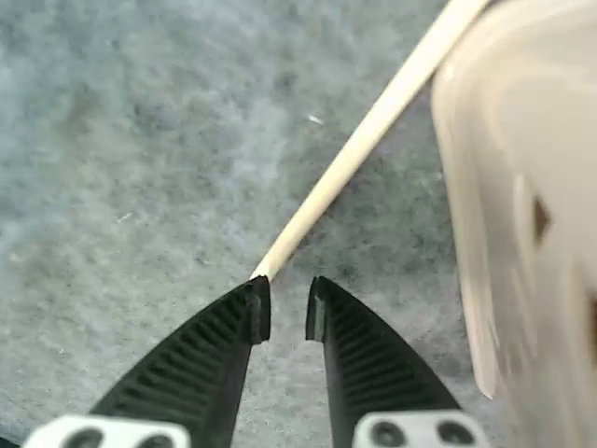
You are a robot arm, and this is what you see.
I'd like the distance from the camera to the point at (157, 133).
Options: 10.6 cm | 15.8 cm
10.6 cm
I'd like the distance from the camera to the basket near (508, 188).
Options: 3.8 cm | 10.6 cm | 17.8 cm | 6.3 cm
10.6 cm
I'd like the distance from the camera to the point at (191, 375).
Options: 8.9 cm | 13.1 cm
8.9 cm
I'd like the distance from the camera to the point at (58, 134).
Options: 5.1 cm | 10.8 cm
10.8 cm
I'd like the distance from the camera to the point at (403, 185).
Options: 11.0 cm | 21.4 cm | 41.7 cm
11.0 cm
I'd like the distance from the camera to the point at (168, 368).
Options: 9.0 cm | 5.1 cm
9.0 cm
